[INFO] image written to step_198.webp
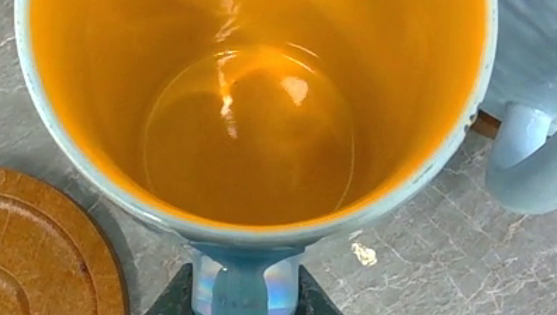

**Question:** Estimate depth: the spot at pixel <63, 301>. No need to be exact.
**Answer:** I'd estimate 20 cm.

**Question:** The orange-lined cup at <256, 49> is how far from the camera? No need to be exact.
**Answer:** It's roughly 17 cm from the lens.

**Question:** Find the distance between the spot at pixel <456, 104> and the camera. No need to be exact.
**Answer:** Looks like 11 cm.

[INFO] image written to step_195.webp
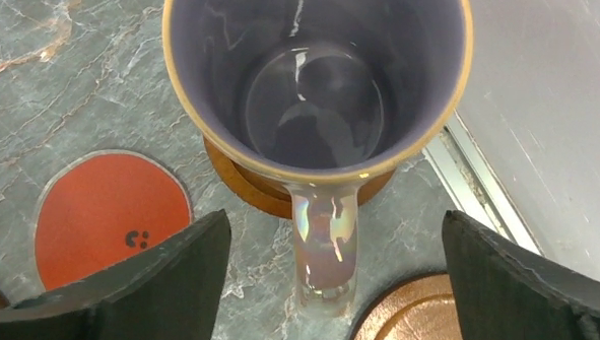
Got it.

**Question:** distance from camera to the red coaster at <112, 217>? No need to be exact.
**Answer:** Depth: 24 cm.

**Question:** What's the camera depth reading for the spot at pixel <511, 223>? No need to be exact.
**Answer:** Maybe 25 cm.

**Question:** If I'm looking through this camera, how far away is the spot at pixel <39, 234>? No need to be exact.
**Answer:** About 24 cm.

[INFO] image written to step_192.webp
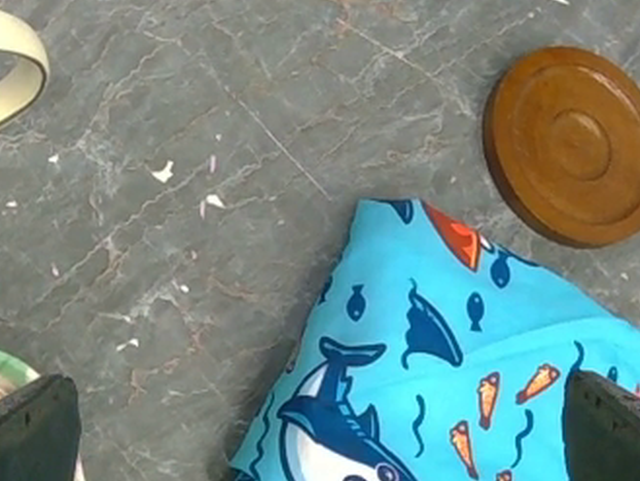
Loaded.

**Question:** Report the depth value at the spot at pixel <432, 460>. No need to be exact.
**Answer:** Depth: 33 cm.

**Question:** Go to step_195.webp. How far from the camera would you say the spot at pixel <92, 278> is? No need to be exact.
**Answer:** Somewhere near 9 cm.

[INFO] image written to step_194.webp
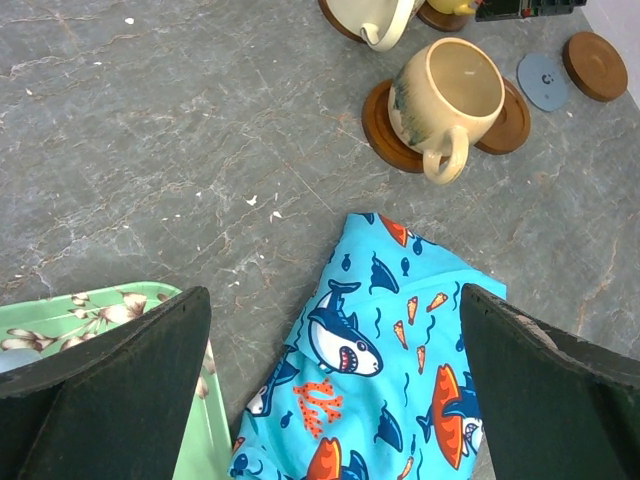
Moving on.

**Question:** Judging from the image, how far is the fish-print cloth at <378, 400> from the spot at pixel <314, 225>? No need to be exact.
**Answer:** Just about 16 cm.

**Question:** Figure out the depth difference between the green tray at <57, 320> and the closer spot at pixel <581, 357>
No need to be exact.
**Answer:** My estimate is 23 cm.

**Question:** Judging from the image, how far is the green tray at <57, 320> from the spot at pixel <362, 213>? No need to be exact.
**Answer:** Just about 27 cm.

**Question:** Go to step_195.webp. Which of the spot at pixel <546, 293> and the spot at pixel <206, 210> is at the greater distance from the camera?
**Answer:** The more distant is the spot at pixel <206, 210>.

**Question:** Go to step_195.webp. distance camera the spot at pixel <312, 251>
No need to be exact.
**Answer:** Roughly 13 cm from the viewpoint.

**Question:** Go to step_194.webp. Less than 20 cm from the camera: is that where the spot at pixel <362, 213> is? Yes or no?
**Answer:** No.

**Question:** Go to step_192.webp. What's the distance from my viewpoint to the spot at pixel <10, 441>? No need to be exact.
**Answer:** Maybe 11 cm.

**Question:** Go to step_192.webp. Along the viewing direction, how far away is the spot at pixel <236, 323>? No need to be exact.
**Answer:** 36 cm or so.

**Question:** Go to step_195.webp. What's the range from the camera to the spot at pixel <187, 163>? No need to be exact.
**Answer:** It's about 24 cm away.

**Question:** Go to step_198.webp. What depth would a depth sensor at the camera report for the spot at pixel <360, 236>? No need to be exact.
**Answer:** About 22 cm from the camera.

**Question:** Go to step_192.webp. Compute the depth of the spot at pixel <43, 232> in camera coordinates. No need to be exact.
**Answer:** It's roughly 35 cm from the lens.

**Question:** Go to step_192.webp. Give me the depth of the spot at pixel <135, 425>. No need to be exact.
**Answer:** 34 cm or so.

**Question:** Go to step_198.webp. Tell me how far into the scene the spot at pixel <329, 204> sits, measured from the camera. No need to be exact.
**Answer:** Its depth is about 16 cm.

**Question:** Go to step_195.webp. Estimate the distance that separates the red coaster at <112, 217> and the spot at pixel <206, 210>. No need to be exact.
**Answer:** Best guess: 5 cm.

